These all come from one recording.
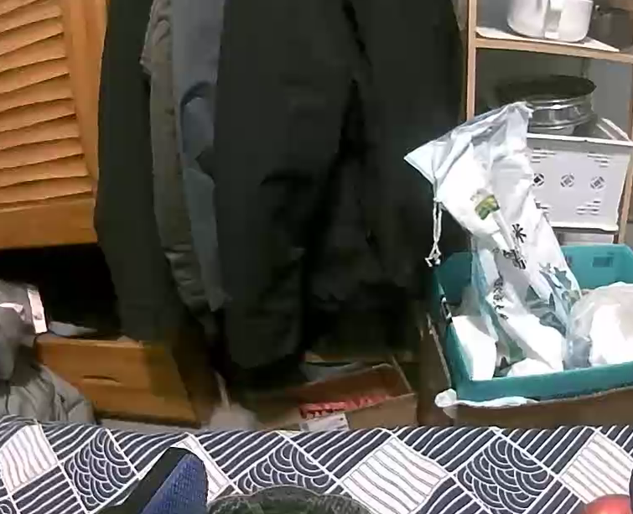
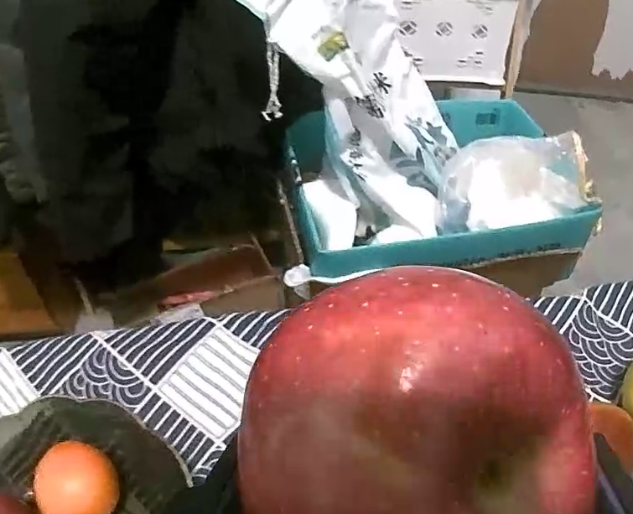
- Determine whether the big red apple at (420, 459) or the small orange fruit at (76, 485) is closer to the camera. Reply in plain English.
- The big red apple at (420, 459) and the small orange fruit at (76, 485) differ in depth, and the closer of them is the big red apple.
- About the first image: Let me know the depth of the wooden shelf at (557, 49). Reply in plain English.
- The distance from the camera to the wooden shelf at (557, 49) is 705 mm.
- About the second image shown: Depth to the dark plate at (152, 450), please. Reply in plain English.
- The range from the camera to the dark plate at (152, 450) is 306 mm.
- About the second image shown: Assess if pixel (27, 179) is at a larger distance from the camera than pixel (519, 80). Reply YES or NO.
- NO
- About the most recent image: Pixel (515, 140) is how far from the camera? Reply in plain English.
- Along the camera's viewing axis, pixel (515, 140) is 539 mm out.
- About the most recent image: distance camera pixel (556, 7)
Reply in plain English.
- Relative to the camera, pixel (556, 7) sits at a depth of 1400 mm.
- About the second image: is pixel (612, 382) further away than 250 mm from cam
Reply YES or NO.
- YES
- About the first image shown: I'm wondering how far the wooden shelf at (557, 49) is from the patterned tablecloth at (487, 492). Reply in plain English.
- In the real scene, the patterned tablecloth at (487, 492) and the wooden shelf at (557, 49) are separated by 664 mm, point to point.
